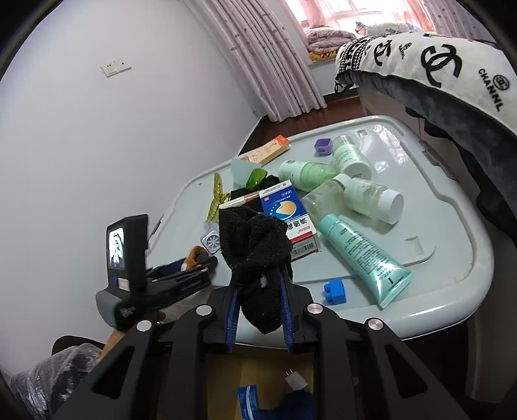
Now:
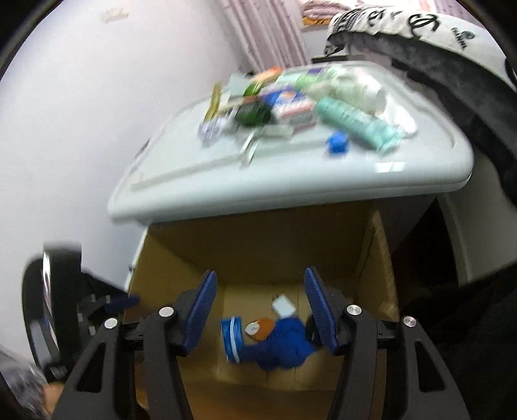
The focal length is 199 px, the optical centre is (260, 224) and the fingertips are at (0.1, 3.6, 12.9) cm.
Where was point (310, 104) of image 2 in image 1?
[313, 225]
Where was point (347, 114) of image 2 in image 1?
[352, 247]
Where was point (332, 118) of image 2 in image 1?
[336, 247]
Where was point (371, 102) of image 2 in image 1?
[382, 215]
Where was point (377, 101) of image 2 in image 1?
[391, 213]
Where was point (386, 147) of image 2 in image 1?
[390, 297]
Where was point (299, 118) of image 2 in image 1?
[300, 245]
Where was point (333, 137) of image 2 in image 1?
[331, 288]
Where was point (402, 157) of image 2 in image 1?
[406, 304]
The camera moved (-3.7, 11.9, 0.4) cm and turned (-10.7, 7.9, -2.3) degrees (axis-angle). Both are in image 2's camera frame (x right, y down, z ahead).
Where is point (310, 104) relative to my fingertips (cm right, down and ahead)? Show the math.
Match in image 1: (313, 225)
Lens distortion: too large to triangulate
Depth by eye ≈ 21.5 cm
Right of the camera ≈ 6.4 cm
Down from the camera ≈ -15.2 cm
From the fingertips = (right, down, depth) − fingertips = (6.4, -15.2, 21.5) − (0.1, 3.6, 12.9) = (6.3, -18.8, 8.6) cm
Between the fingers? no
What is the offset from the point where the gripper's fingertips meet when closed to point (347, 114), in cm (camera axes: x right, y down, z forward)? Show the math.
Match in image 1: (352, 247)
Lens distortion: too large to triangulate
Depth by eye ≈ 19.1 cm
Right of the camera ≈ 10.2 cm
Down from the camera ≈ -12.8 cm
From the fingertips = (right, down, depth) − fingertips = (10.2, -12.8, 19.1) − (0.1, 3.6, 12.9) = (10.1, -16.4, 6.2) cm
Between the fingers? no
